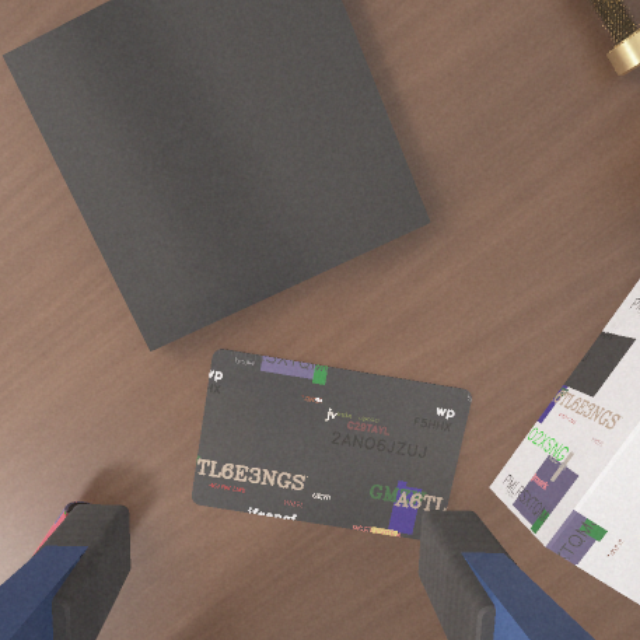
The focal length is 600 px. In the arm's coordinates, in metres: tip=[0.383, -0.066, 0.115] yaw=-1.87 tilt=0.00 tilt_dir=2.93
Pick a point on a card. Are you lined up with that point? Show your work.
Card: pixel (327, 444)
Spot straight below the gripper: (277, 432)
Gap right in the image ≈ 0.017 m
Gap up in the image ≈ -0.004 m
Image right, in the arm's axes = (cos(yaw), sin(yaw)) = (cos(-1.87), sin(-1.87)) = (-0.295, -0.956)
Image up, in the arm's axes = (-sin(yaw), cos(yaw)) = (0.956, -0.295)
Move = gap right × image right + gap up × image up = 0.017 × (-0.295, -0.956) + (-0.004) × (0.956, -0.295) = (-0.009, -0.015) m
New position = tip + move = (0.383, -0.066) + (-0.009, -0.015) = (0.374, -0.081) m
Length of the move = √((-0.009)² + (-0.015)²) = 0.017 m
Lined up (within 0.02 m)? 0.017 < 0.02, so yes
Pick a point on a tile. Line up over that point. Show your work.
Tile: pixel (219, 143)
Spot straight below the gripper: (277, 432)
Gap right in the image ≈ -0.018 m
Gap up in the image ≈ 0.089 m
Image right, in the arm's axes = (cos(yaw), sin(yaw)) = (cos(-1.87), sin(-1.87)) = (-0.295, -0.956)
Image up, in the arm's axes = (-sin(yaw), cos(yaw)) = (0.956, -0.295)
Move = gap right × image right + gap up × image up = -0.018 × (-0.295, -0.956) + 0.089 × (0.956, -0.295) = (0.090, -0.009) m
New position = tip + move = (0.383, -0.066) + (0.090, -0.009) = (0.473, -0.075) m
Length of the move = √(0.090² + (-0.009)²) = 0.090 m
Lined up to begin with (within 0.02 m)? 0.090 ≥ 0.02, so no
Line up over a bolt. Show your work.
Bolt: pixel (622, 28)
Spot straight below the gripper: (277, 432)
Gap right in the image ≈ 0.096 m
Gap up in the image ≈ 0.122 m
Image right, in the arm's axes = (cos(yaw), sin(yaw)) = (cos(-1.87), sin(-1.87)) = (-0.295, -0.956)
Image up, in the arm's axes = (-sin(yaw), cos(yaw)) = (0.956, -0.295)
Move = gap right × image right + gap up × image up = 0.096 × (-0.295, -0.956) + 0.122 × (0.956, -0.295) = (0.088, -0.128) m
New position = tip + move = (0.383, -0.066) + (0.088, -0.128) = (0.471, -0.194) m
Length of the move = √(0.088² + (-0.128)²) = 0.155 m
Lined up to begin with (within 0.02 m)? 0.155 ≥ 0.02, so no
